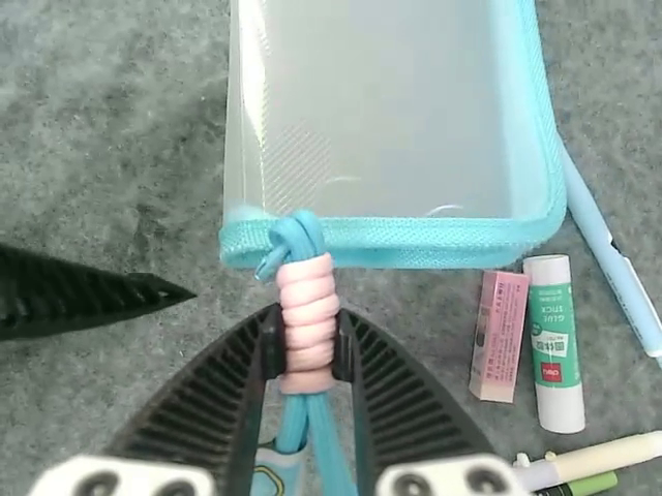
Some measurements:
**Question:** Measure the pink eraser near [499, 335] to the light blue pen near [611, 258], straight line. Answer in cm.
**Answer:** 6.8 centimeters

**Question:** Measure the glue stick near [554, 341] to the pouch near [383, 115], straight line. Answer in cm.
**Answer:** 13.0 centimeters

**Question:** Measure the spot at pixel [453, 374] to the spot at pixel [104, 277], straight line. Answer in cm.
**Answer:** 16.9 centimeters

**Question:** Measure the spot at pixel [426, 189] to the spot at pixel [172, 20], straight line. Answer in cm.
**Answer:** 13.7 centimeters

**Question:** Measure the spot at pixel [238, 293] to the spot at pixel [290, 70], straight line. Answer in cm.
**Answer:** 10.4 centimeters

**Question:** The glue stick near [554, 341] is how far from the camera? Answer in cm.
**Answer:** 21.3 centimeters

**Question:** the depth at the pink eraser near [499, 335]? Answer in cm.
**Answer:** 21.1 centimeters

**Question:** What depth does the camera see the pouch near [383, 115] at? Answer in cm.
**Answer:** 21.7 centimeters

